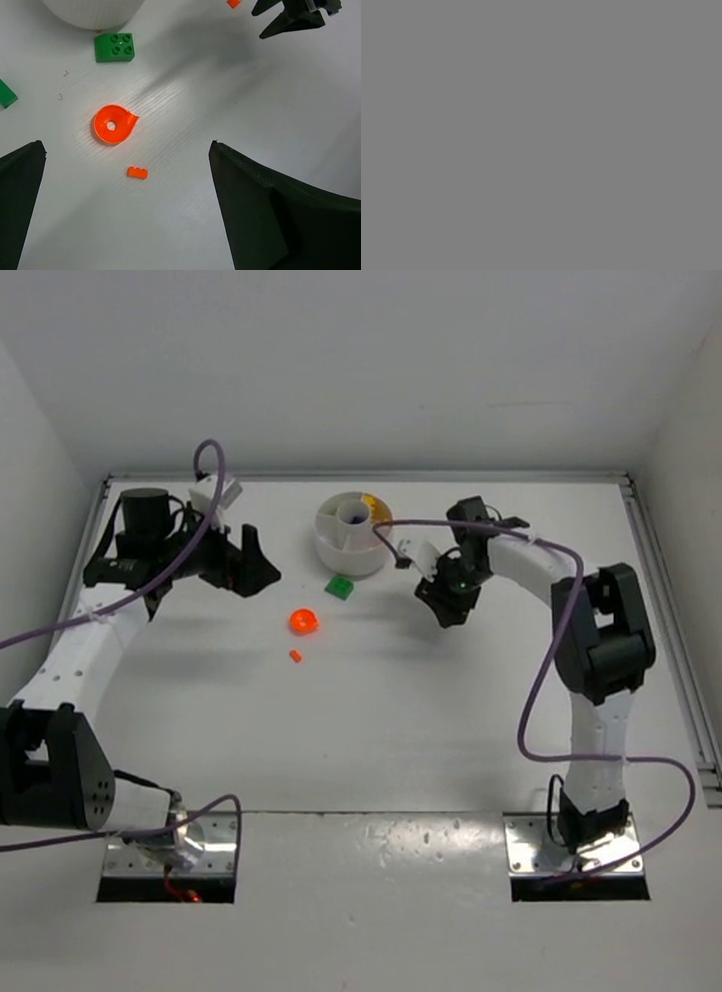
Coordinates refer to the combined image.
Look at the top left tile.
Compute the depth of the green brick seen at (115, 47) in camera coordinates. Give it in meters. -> I'd estimate 0.362 m.
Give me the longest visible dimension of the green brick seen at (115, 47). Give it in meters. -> I'd put the green brick seen at (115, 47) at 0.051 m.
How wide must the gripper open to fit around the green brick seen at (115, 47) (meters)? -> About 0.036 m.
